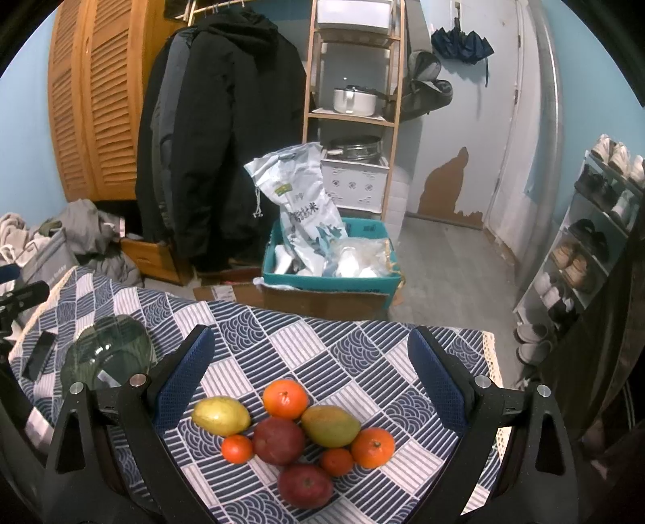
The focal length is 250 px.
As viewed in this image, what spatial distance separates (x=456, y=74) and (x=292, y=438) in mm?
1796

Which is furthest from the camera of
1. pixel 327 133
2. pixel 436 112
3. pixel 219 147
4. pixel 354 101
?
pixel 436 112

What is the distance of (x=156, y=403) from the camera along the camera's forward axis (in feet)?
0.195

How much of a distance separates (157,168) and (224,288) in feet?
1.519

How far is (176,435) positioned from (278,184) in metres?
0.564

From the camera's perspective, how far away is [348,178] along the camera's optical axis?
76.0 cm

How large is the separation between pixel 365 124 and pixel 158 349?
1029 mm

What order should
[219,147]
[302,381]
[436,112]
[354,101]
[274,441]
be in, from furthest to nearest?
[436,112]
[354,101]
[219,147]
[302,381]
[274,441]

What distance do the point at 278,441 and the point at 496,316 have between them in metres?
1.180

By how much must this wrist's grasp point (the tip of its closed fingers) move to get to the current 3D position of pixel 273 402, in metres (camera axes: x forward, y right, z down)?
(0.179, -0.055, 0.163)

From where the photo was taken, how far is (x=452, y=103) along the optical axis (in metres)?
1.132

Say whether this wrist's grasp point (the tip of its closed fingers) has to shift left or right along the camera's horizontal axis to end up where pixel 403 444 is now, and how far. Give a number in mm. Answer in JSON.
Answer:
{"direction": "right", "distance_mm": 140}

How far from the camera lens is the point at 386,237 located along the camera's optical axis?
72.7 centimetres

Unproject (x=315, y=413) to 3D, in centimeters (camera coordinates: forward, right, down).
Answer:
(29.5, 0.4, 20.9)

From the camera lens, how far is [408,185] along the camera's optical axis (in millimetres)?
1080

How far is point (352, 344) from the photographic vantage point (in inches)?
16.88

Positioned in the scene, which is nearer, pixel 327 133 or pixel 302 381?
pixel 302 381

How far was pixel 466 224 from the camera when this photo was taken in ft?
5.278

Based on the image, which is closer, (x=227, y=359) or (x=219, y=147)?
(x=227, y=359)

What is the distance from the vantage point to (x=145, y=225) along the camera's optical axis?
0.706 metres

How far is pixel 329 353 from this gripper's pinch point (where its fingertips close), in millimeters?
319

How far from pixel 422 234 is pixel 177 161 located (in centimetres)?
142.5

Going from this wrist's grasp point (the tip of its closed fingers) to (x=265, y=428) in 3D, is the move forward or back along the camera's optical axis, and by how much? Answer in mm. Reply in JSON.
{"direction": "forward", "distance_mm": 131}

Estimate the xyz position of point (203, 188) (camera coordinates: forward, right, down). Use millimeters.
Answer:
(607, -293, -197)

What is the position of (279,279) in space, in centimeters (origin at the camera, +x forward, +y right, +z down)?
(60.5, -7.9, 4.5)

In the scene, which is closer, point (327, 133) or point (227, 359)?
point (227, 359)

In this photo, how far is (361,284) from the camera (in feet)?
1.996
